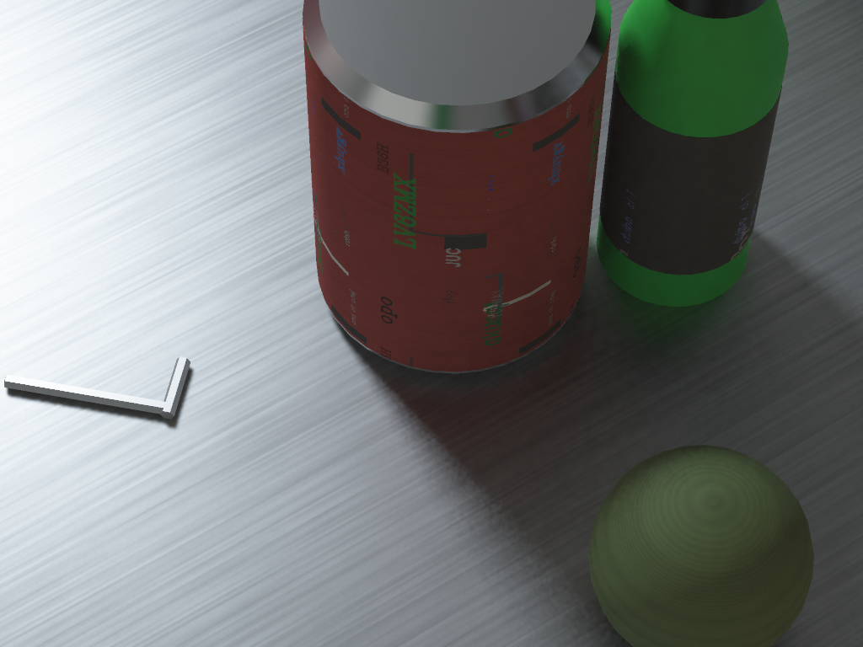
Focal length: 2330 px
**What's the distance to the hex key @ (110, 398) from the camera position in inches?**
24.3

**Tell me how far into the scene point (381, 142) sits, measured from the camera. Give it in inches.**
21.6

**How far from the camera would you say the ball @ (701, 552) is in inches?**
21.1

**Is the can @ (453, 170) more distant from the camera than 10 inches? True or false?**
True.

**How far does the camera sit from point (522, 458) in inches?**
24.0

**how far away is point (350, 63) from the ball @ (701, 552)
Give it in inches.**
5.5

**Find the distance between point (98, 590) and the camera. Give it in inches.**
23.1

